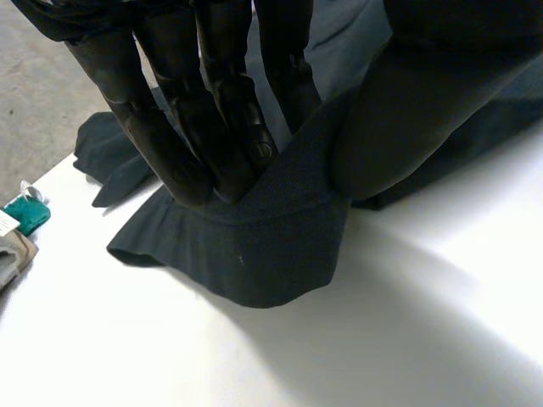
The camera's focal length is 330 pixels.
Which lies at a shorter distance from the camera: pixel (428, 249) or pixel (104, 332)?
a. pixel (428, 249)
b. pixel (104, 332)
Answer: a.
